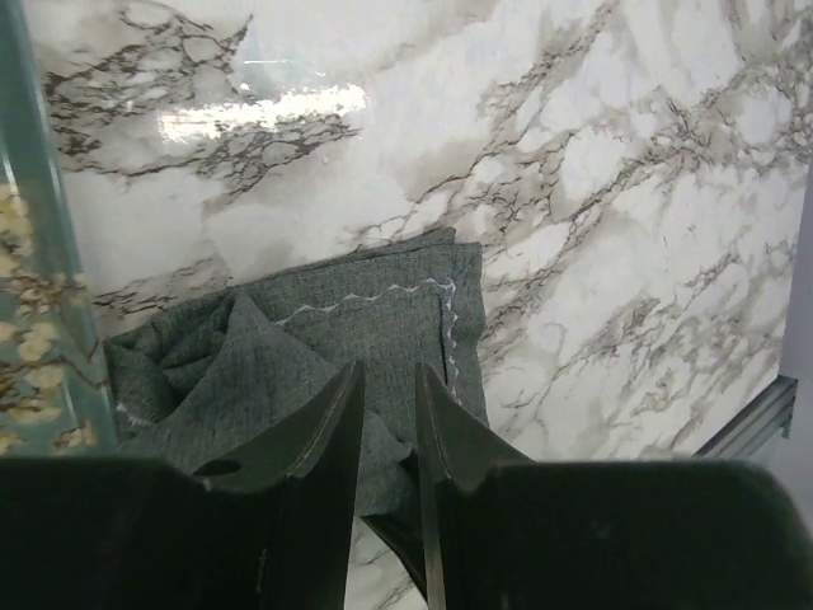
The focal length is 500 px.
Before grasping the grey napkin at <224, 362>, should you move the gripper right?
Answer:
No.
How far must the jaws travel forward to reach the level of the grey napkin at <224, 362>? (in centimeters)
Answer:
2.4 centimeters.
